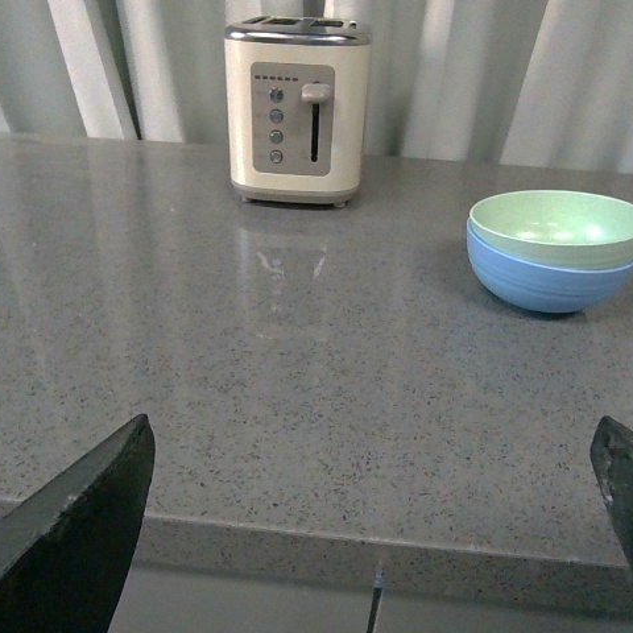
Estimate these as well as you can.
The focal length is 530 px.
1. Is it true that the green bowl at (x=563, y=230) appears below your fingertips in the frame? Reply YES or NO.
NO
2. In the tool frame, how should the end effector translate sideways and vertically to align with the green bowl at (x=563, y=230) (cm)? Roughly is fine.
right 21 cm, down 9 cm
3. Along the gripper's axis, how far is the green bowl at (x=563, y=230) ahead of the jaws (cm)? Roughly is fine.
approximately 37 cm
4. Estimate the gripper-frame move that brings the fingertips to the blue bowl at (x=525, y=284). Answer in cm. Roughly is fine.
right 15 cm, down 10 cm, forward 28 cm
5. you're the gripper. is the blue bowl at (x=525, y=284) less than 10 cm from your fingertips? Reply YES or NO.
NO
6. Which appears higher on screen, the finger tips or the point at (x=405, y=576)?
the finger tips
